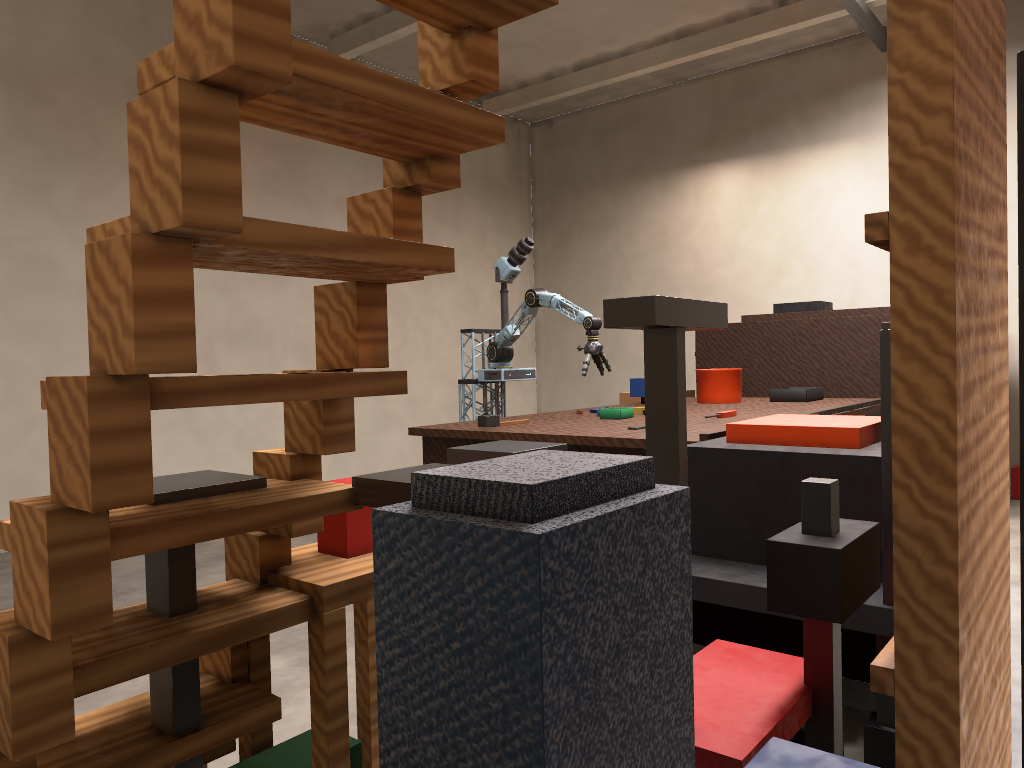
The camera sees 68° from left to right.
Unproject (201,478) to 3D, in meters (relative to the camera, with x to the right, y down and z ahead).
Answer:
(-0.674, 0.205, 1.658)

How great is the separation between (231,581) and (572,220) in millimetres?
7738

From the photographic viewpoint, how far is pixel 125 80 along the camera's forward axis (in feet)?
18.390

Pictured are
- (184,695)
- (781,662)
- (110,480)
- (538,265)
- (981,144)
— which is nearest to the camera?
(110,480)

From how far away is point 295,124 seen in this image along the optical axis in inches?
53.50

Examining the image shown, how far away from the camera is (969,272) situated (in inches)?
53.91

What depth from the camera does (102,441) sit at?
1.077 m

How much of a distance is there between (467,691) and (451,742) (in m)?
0.082

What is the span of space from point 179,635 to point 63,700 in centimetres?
26.8

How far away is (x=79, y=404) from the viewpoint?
3.541 feet

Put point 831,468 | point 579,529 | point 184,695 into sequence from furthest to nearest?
point 831,468 > point 184,695 > point 579,529

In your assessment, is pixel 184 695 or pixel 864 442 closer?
pixel 184 695

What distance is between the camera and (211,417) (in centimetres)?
612.2

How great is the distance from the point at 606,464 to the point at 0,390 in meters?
5.187

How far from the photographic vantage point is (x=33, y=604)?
114.2 cm

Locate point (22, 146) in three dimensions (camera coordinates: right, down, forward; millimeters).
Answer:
(-3256, -1580, 5083)

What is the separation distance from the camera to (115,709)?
1702 millimetres

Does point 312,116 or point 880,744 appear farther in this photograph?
point 880,744

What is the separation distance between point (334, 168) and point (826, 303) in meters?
4.564

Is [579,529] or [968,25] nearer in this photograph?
[579,529]

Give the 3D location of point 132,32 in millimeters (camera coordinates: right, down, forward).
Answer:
(-2804, -2597, 5646)

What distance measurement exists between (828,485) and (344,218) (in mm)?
6102

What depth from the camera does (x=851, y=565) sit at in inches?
69.71
